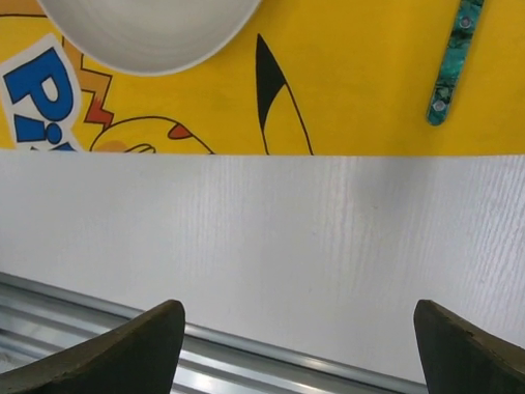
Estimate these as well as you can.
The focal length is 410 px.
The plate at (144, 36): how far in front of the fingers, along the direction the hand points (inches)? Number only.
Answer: 8.8
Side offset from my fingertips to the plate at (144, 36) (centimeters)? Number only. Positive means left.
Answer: 11.4
